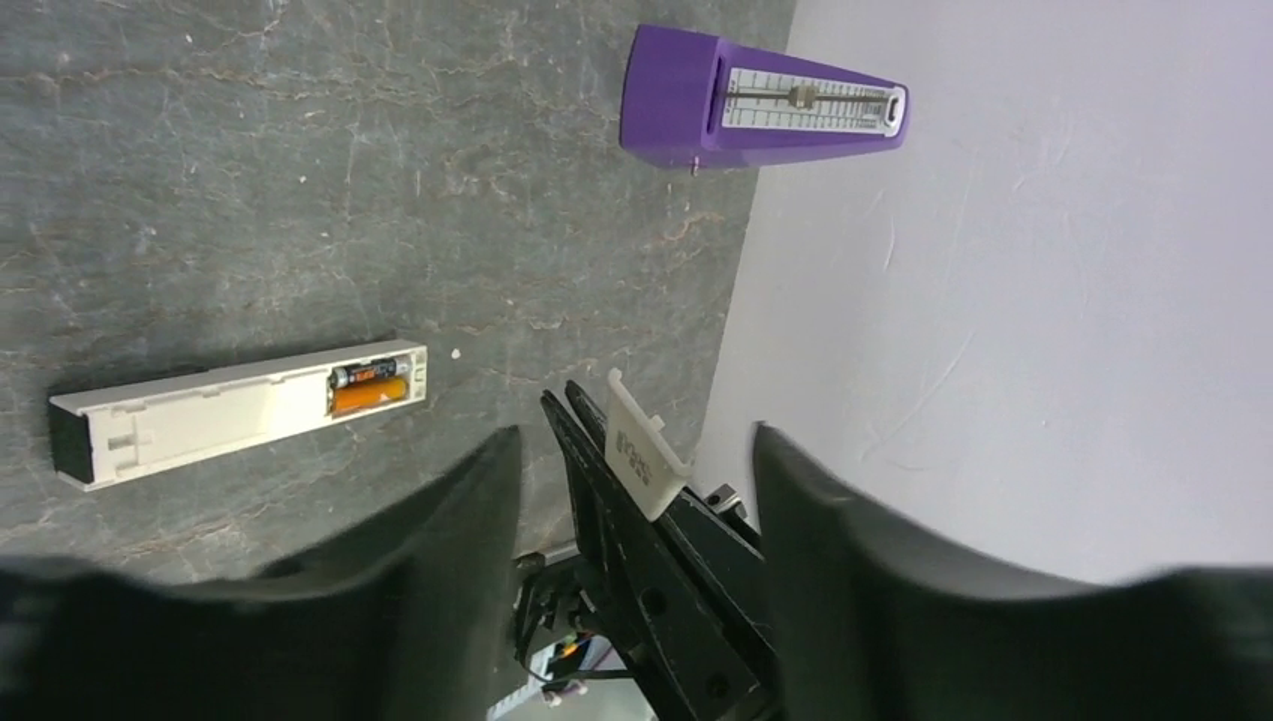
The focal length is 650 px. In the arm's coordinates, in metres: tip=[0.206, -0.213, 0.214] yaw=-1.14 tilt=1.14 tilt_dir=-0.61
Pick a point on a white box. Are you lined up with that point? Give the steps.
White box: at (138, 428)
Spot straight below the gripper: (146, 314)
Offset right in the picture: about -0.023 m
Offset up in the picture: about -0.031 m
Picture right, in the arm's axes = (cos(yaw), sin(yaw)) = (cos(-1.14), sin(-1.14)) = (0.418, -0.909)
Picture up, in the arm's axes = (-sin(yaw), cos(yaw)) = (0.909, 0.418)
Move = offset right * picture right + offset up * picture up = -0.023 * (0.418, -0.909) + (-0.031) * (0.909, 0.418) = (-0.038, 0.008) m
Target = tip + move = (0.206, -0.213) + (-0.038, 0.008) = (0.168, -0.205) m
Distance to move = sqrt((-0.038)^2 + 0.008^2) = 0.039 m
Lined up (within 0.02 m)? 0.039 >= 0.02, so no
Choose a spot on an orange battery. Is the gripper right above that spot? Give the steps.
Orange battery: at (368, 394)
Spot straight below the gripper: (146, 314)
Offset right in the picture: about 0.071 m
Offset up in the picture: about -0.058 m
Picture right, in the arm's axes = (cos(yaw), sin(yaw)) = (cos(-1.14), sin(-1.14)) = (0.418, -0.909)
Picture up, in the arm's axes = (-sin(yaw), cos(yaw)) = (0.909, 0.418)
Move = offset right * picture right + offset up * picture up = 0.071 * (0.418, -0.909) + (-0.058) * (0.909, 0.418) = (-0.023, -0.089) m
Target = tip + move = (0.206, -0.213) + (-0.023, -0.089) = (0.183, -0.302) m
Distance to move = sqrt((-0.023)^2 + (-0.089)^2) = 0.092 m
Lined up (within 0.02 m)? 0.092 >= 0.02, so no
